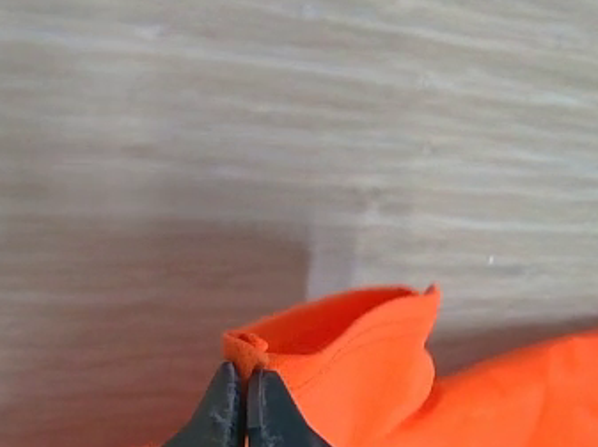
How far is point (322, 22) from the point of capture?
0.989ft

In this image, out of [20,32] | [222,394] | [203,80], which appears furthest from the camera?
[203,80]

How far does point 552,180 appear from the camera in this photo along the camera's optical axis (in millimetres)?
356

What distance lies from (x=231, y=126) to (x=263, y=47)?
0.035 metres

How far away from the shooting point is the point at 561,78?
0.356 metres

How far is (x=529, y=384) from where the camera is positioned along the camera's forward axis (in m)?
0.346

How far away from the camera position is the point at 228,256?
11.31 inches

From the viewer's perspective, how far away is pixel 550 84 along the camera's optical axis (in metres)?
0.353

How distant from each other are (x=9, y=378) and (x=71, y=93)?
10.9cm

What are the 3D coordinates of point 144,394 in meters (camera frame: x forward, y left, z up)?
(0.274, 0.062, -0.069)

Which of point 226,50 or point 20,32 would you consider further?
point 226,50

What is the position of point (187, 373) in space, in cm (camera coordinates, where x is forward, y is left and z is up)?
(28.1, 4.6, -6.2)

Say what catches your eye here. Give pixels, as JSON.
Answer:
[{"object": "cloth", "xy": [343, 355]}]

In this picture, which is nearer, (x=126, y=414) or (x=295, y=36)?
(x=126, y=414)

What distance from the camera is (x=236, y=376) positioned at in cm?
13.4

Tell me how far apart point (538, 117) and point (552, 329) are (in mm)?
107

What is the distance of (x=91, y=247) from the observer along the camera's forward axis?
26.4cm

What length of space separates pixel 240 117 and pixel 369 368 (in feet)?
0.374
